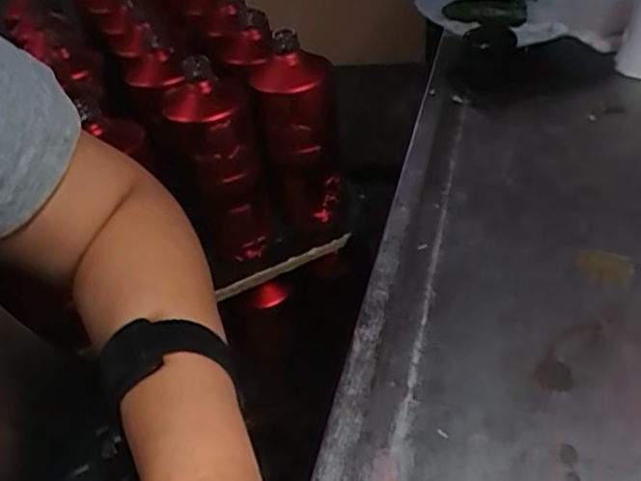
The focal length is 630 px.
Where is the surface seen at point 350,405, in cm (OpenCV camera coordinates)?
(1.8, 9.9, 38.2)

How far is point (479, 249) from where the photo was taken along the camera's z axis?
19.72 inches

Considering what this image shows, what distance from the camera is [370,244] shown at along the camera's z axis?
812 mm

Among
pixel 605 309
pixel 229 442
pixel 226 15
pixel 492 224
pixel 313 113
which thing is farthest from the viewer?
pixel 226 15

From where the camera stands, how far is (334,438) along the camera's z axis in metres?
0.364

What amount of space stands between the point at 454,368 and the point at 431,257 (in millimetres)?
107

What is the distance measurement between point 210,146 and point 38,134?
334 mm

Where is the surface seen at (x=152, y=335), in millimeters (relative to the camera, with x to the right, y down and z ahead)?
(-77, 43, 289)

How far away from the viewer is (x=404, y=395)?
39.0 cm

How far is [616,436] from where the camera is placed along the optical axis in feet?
1.187

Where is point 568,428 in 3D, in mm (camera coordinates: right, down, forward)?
(144, 109, 368)

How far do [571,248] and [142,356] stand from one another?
356mm

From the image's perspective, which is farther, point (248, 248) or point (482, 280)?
point (248, 248)

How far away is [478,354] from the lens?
41.7cm

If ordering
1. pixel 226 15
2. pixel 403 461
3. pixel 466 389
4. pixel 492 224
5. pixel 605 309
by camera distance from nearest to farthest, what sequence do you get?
pixel 403 461 → pixel 466 389 → pixel 605 309 → pixel 492 224 → pixel 226 15

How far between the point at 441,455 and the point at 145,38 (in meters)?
0.588

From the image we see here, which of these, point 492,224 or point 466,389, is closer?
point 466,389

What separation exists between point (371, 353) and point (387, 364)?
13 millimetres

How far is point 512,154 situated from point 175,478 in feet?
1.679

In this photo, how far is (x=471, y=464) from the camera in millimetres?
351

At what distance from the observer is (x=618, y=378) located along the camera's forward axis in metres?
0.391

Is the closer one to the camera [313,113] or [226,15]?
[313,113]

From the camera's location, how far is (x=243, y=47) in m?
0.738
